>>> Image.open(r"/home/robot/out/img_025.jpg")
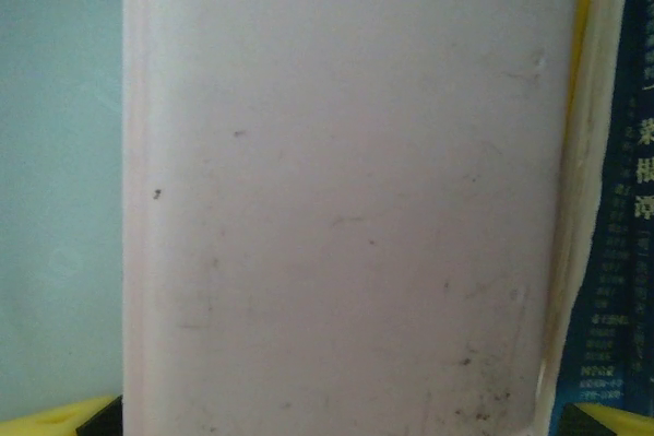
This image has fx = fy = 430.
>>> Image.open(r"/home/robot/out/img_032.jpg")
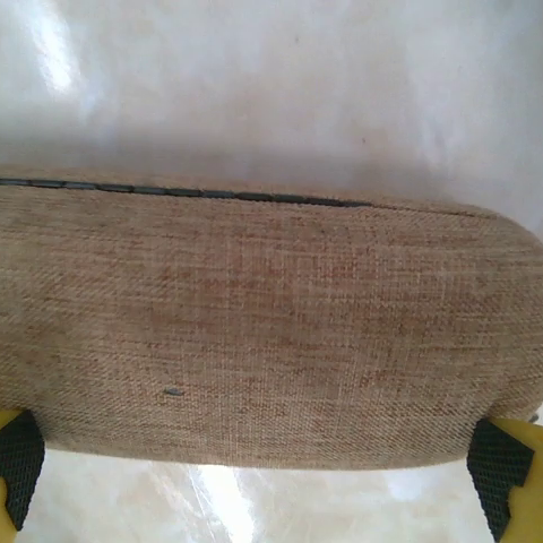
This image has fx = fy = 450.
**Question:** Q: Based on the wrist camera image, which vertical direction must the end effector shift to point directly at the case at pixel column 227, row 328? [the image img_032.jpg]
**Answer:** Up.

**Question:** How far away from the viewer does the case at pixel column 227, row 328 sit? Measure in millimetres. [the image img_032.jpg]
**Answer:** 81 millimeters.

